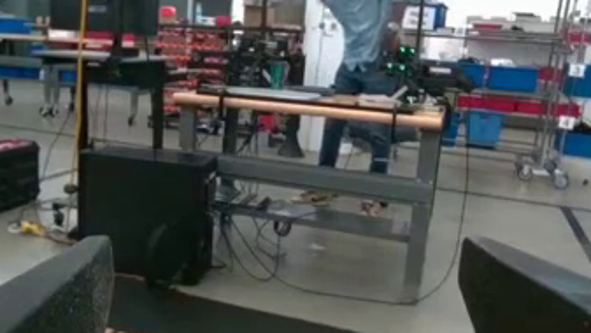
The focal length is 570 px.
Which is the more faraway one, the spot at <342, 314> or the spot at <498, 102>? The spot at <498, 102> is the more distant one.
Which is the more faraway one, the spot at <113, 11> or the spot at <260, 221>? The spot at <260, 221> is the more distant one.
Which is the more faraway one, the spot at <553, 146> or the spot at <256, 109>? The spot at <553, 146> is the more distant one.
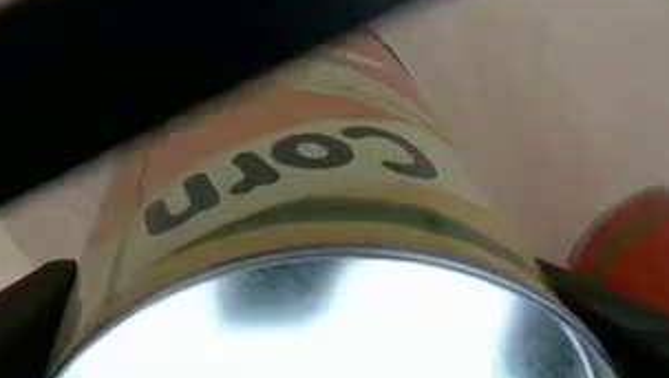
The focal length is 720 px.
Which is the more faraway one, the spot at <235, 113> or the spot at <612, 98>? The spot at <612, 98> is the more distant one.
